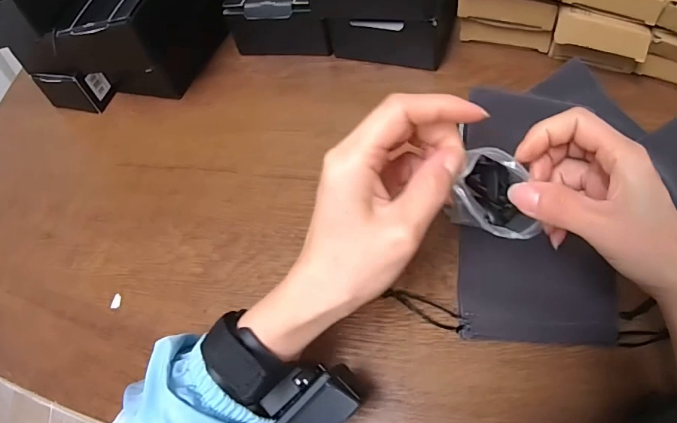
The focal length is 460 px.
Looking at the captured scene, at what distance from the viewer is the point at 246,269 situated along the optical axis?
0.341 metres

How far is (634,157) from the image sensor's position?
0.200 meters

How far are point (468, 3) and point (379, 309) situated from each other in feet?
0.885

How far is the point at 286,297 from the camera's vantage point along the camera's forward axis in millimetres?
230

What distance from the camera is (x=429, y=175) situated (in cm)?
22.2

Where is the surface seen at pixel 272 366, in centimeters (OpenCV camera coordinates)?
(-3.8, 8.3, 24.0)

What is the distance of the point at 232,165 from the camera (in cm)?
39.0

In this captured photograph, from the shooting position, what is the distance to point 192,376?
0.234 m

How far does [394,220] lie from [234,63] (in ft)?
1.042

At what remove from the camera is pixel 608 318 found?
275mm

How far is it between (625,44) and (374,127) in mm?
278

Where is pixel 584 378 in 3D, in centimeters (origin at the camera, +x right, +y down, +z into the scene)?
(16.0, 11.0, 25.9)

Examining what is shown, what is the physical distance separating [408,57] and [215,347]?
0.306 meters

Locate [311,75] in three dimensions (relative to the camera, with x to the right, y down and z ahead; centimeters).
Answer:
(-2.8, -12.9, 42.8)

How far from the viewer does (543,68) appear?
397 mm

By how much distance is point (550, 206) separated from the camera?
0.209 metres

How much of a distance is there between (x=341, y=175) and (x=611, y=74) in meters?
0.330
